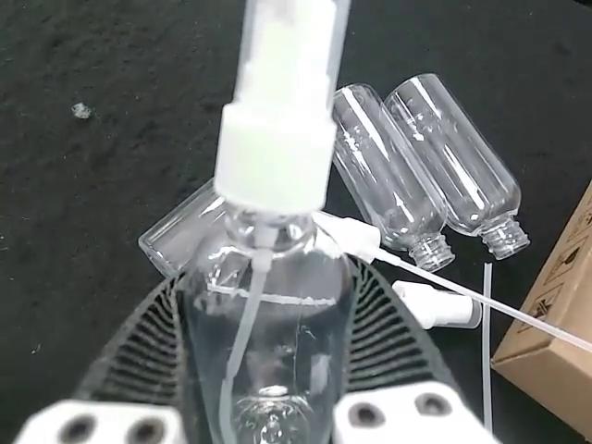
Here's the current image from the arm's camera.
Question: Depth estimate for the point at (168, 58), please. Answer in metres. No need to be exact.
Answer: Close to 0.30 metres.

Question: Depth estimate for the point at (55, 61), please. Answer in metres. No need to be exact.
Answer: Close to 0.30 metres.

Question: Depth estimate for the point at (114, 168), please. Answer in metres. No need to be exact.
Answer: Close to 0.26 metres.

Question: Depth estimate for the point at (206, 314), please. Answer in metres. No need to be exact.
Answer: Close to 0.10 metres.

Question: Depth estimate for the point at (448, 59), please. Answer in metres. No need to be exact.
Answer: Close to 0.31 metres.

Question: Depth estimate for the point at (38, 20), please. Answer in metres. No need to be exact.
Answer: Close to 0.32 metres.

